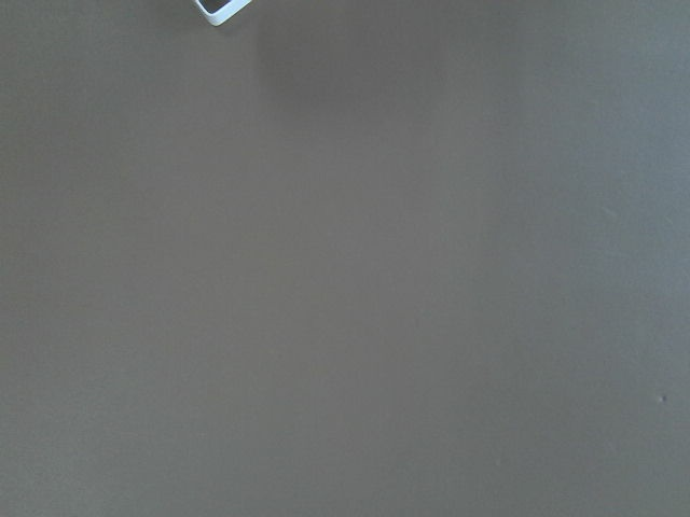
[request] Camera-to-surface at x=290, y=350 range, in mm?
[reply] 335 millimeters
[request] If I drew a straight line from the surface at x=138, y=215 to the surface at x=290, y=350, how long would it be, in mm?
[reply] 133 millimeters
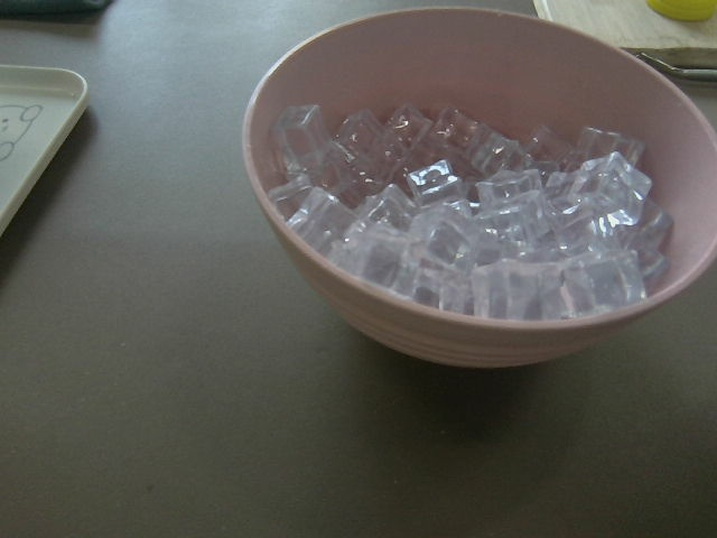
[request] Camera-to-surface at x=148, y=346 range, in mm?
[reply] 245 millimeters
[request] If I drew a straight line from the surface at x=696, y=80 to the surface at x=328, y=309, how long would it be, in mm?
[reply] 346 millimeters
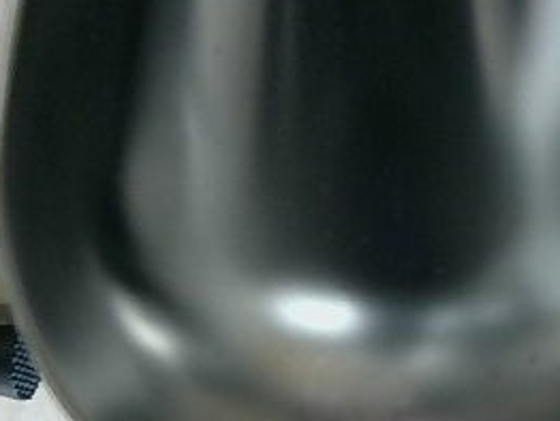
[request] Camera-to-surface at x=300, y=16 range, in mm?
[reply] 121 millimeters
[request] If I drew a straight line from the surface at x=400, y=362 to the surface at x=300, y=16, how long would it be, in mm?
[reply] 43 millimeters
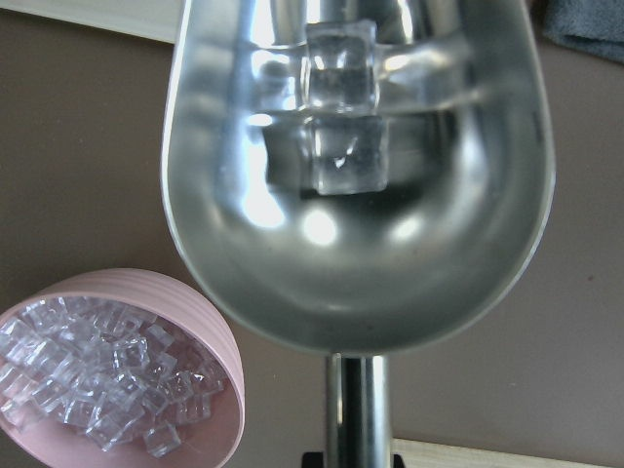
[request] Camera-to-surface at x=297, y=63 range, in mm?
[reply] 108 millimeters
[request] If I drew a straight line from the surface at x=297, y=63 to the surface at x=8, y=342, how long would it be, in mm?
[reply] 322 millimeters
